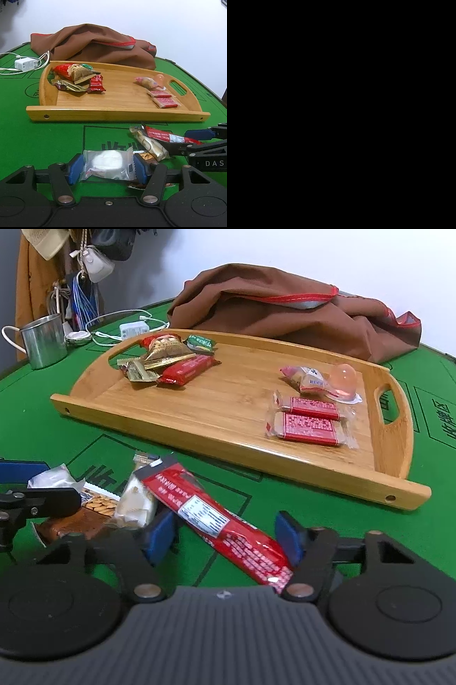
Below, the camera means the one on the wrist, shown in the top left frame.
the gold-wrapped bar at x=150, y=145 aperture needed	0.7 inches
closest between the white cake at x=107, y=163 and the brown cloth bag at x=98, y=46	The white cake
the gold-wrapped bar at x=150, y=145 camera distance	7.4 inches
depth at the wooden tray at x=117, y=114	9.0 inches
